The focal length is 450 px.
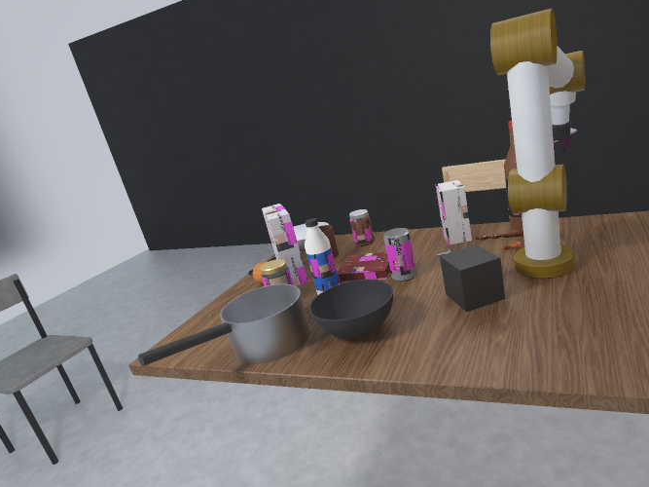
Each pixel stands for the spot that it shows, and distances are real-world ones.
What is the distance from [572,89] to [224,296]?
1.086m

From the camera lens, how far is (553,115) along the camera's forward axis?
1177 millimetres

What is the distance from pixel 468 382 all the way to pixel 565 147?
87.3cm

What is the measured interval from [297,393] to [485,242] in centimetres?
151.5

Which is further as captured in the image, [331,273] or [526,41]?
[331,273]

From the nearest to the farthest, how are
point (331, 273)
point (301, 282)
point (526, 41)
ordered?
point (526, 41) < point (331, 273) < point (301, 282)

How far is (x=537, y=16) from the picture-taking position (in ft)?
2.589

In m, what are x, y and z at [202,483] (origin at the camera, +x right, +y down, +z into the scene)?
(-0.509, 1.012, 1.964)

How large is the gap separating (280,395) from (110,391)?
0.977 m

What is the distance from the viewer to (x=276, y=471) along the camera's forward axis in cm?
190.9

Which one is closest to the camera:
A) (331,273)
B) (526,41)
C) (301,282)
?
(526,41)

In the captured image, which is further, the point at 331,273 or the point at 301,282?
the point at 301,282

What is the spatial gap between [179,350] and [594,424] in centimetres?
164.1

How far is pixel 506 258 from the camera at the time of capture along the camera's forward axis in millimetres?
1089

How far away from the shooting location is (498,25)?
32.65 inches

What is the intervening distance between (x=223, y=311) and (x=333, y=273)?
0.290 metres

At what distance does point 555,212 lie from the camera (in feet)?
3.033

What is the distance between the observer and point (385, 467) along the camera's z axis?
1.773 meters

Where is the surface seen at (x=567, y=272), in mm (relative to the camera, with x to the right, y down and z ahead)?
(528, 63, 937)

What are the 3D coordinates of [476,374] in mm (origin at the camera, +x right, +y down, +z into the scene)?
(247, 213, 715)

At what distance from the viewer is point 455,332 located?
2.764ft

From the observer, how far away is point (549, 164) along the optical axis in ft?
2.910
